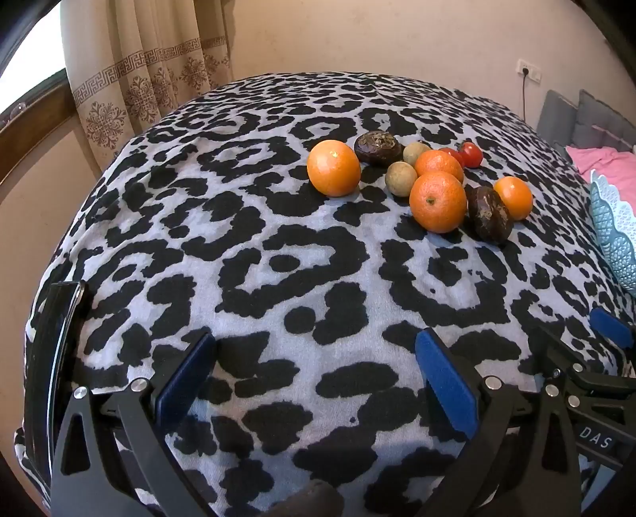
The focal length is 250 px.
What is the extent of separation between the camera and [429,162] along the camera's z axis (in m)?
0.150

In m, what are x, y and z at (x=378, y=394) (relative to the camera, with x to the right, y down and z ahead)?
(0.027, 0.057, 0.093)

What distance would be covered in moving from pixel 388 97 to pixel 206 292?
0.358 metres

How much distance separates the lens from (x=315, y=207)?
0.162m

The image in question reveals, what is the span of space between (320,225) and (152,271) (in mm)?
113

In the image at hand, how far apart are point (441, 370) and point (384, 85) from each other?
0.456m

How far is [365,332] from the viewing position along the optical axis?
0.363ft

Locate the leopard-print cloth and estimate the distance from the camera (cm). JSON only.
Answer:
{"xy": [278, 259], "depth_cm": 13.8}

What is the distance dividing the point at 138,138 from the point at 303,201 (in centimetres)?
26.2

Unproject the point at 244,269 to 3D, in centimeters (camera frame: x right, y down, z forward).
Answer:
(-4.0, 0.4, 13.4)

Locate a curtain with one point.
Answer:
[147,72]

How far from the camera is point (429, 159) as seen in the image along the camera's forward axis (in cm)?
15.1

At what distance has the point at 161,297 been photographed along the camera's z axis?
0.399 ft

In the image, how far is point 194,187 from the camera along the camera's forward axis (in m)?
0.183

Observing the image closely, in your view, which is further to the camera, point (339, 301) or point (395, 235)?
point (395, 235)

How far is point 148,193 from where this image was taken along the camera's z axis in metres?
0.174

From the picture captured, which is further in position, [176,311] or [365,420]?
[176,311]

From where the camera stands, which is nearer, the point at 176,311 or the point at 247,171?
the point at 176,311

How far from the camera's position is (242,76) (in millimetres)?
933
